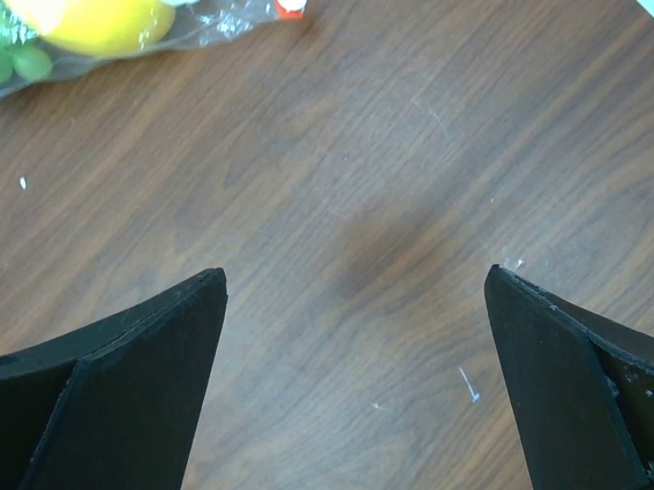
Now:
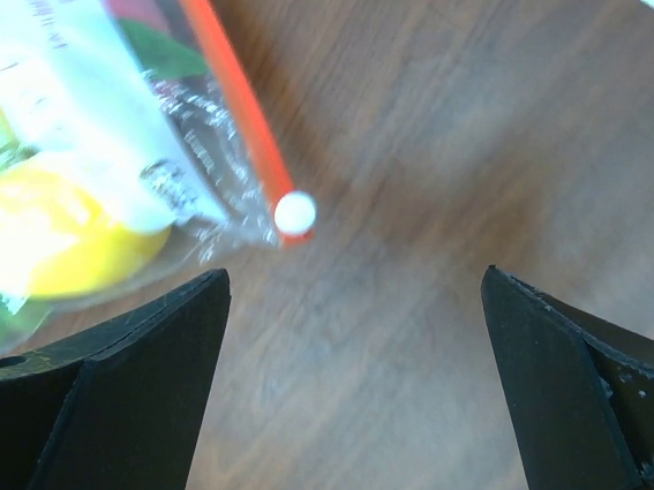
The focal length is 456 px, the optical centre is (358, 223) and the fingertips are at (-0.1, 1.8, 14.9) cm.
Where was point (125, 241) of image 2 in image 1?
[144, 3]
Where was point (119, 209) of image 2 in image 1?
out of view
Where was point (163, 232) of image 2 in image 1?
[174, 8]
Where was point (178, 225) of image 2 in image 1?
[187, 7]
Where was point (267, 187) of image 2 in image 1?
out of view
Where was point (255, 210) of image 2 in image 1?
out of view
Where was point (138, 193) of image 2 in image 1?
out of view
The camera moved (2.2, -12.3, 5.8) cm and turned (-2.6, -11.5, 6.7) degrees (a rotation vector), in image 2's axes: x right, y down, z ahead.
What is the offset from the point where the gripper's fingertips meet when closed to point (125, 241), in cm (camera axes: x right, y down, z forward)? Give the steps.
Same point in image 1: (144, 3)
Lens distortion: small
Corrected for the turn = (144, 3) rotated by (2.6, 11.5, -6.7) degrees = (221, 15)
Disparity in y = 15 - 241 = -226 px
Pixels from centre = 15 - 223 = -208 px
Depth = (focal length * move down - pixels from centre * move ahead) / disparity = (456 * (-12.3) - (-208) * 5.8) / (-226) = (-5608.8 - (-1206.4)) / (-226) = -4402.4 / (-226) = 19.5 cm
Right of the camera = (x - centre x) * depth / focal length = (125 - 358) * 19.5 / 456 = -10.0 cm
Down from the camera = (y - centre y) * depth / focal length = (241 - 223) * 19.5 / 456 = 0.8 cm
Offset = (right, down, depth) - fingertips = (-10.0, 0.8, 19.5) - (-0.1, 1.8, 14.9) = (-9.9, -1.0, 4.6) cm
Between the fingers? no
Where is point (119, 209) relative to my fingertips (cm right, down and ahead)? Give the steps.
Same point in image 1: out of view, so can't triangulate
Estimated depth ≈ 18.3 cm
Right of the camera = (x - centre x) * depth / focal length = (119 - 358) * 18.3 / 456 = -9.6 cm
Down from the camera = (y - centre y) * depth / focal length = (209 - 223) * 18.3 / 456 = -0.6 cm
Offset = (right, down, depth) - fingertips = (-9.6, -0.6, 18.3) - (-0.1, 1.8, 14.9) = (-9.5, -2.4, 3.4) cm
Between the fingers? no
